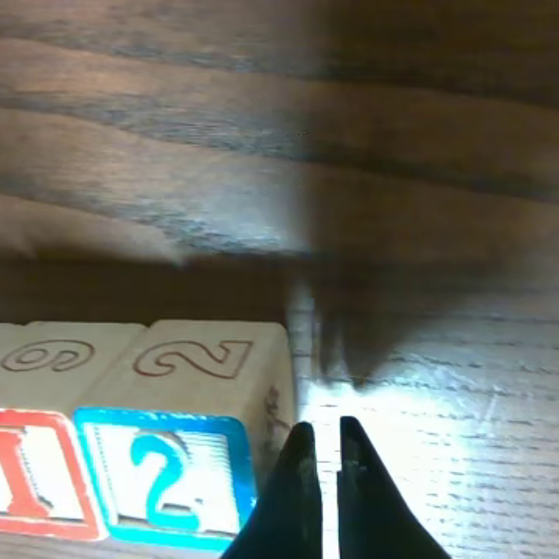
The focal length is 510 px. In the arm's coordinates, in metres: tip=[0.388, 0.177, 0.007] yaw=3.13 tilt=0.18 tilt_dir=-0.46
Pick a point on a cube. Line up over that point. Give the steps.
Cube: pixel (184, 416)
Where the gripper would land: (322, 414)
Gap right in the picture ~ -0.017 m
Gap up in the picture ~ 0.018 m
Picture right, in the arm's axes = (cos(yaw), sin(yaw)) = (cos(3.13), sin(3.13)) = (-1.000, 0.012)
Picture up, in the arm's axes = (-sin(yaw), cos(yaw)) = (-0.012, -1.000)
Move = gap right * picture right + gap up * picture up = -0.017 * (-1.000, 0.012) + 0.018 * (-0.012, -1.000) = (0.017, -0.018) m
Goal = tip + move = (0.388, 0.177) + (0.017, -0.018) = (0.405, 0.159) m
Length of the move = sqrt(0.017**2 + (-0.018)**2) = 0.025 m
Lined up already (within 0.02 m)? 0.025 >= 0.02, so no
